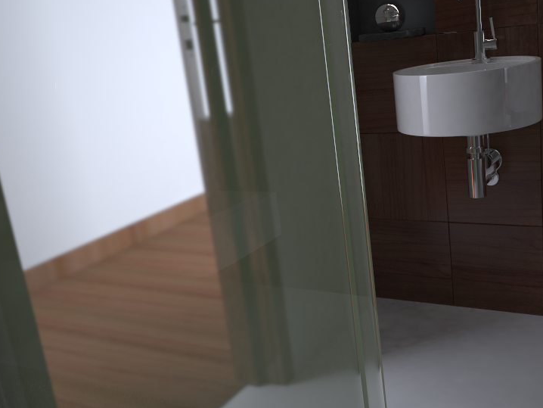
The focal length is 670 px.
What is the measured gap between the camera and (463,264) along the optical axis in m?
2.31

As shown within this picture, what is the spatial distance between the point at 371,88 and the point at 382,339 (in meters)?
0.86

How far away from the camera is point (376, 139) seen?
2.36 meters

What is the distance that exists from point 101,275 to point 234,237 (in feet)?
0.47

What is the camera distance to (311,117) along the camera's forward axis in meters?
0.65

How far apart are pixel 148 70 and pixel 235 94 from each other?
99 millimetres

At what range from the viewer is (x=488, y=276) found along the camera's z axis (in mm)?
2276

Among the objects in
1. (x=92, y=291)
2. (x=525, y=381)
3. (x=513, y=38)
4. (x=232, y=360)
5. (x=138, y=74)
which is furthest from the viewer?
(x=513, y=38)

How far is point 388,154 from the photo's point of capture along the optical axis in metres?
2.35

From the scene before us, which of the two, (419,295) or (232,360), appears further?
(419,295)

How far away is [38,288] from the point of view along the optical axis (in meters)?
0.39

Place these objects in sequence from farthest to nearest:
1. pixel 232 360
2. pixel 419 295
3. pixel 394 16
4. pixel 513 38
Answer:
pixel 419 295 → pixel 394 16 → pixel 513 38 → pixel 232 360

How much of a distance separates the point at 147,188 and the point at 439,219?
1.97 meters

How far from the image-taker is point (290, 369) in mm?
628

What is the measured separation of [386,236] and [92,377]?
2089mm

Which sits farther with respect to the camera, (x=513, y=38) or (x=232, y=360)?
(x=513, y=38)

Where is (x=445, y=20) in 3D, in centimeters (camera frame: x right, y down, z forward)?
(55, -58, 211)

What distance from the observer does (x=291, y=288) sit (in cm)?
62

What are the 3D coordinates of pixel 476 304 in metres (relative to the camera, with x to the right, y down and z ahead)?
(0.72, 0.35, 2.33)

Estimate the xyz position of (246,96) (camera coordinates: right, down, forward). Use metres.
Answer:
(-0.02, -0.09, 0.56)

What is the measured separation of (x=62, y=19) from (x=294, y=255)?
310 mm

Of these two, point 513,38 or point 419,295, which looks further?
point 419,295

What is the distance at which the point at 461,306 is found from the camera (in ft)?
7.76
